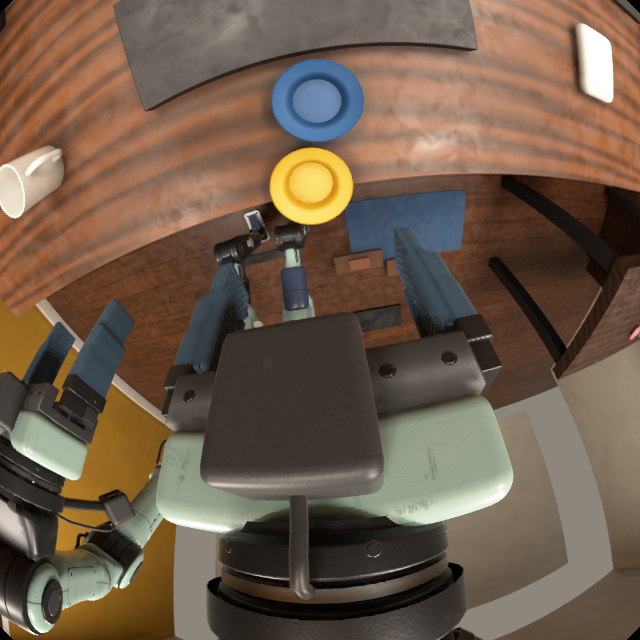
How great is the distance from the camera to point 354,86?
8.15 inches

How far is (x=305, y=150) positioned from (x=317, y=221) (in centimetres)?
9.4

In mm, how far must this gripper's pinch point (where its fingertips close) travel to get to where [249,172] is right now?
226

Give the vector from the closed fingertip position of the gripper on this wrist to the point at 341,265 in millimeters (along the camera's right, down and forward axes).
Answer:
(109, -236, 1145)

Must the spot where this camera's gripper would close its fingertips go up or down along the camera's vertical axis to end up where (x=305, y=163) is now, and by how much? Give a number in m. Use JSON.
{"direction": "up", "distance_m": 0.158}

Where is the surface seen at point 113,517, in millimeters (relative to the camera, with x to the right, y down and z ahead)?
(-165, 158, 126)

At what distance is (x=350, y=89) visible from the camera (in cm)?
21.1

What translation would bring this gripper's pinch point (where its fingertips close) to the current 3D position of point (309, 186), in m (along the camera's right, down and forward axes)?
(-0.011, -0.136, 0.156)

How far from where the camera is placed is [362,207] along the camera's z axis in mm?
1104

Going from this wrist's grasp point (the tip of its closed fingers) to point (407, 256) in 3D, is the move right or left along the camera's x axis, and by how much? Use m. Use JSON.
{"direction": "right", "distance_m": 0.044}

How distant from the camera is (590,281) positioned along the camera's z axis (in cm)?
143.9

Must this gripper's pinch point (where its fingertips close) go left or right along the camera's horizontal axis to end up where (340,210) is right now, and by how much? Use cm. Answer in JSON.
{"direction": "right", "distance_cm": 2.8}

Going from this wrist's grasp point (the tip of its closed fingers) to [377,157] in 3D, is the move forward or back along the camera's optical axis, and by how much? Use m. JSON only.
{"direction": "forward", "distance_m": 0.134}

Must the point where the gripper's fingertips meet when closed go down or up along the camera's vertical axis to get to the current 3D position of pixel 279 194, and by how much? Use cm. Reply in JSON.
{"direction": "up", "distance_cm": 12.0}

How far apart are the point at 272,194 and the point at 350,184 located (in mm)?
95

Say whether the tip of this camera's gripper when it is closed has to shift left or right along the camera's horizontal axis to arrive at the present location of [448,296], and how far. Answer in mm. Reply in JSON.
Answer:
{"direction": "right", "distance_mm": 52}

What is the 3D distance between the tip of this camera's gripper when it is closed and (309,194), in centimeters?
20.9

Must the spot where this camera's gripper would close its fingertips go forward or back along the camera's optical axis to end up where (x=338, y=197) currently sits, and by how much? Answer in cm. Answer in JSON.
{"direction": "forward", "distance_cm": 15.3}

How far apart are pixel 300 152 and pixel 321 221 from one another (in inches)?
3.70

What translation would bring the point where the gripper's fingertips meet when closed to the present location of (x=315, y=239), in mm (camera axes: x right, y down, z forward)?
(-19, -348, 1073)
